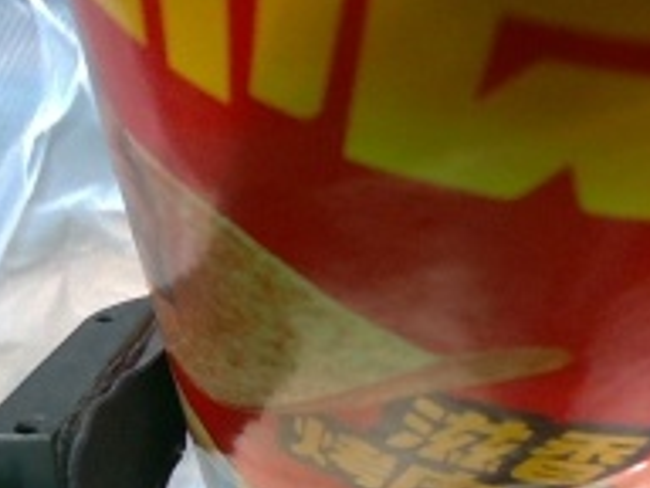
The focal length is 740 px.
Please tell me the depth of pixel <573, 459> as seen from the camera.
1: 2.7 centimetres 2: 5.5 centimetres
2
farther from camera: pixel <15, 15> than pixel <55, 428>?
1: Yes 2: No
1
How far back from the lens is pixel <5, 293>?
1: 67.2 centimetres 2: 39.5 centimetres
2
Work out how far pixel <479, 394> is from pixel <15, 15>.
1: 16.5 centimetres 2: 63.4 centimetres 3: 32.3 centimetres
3
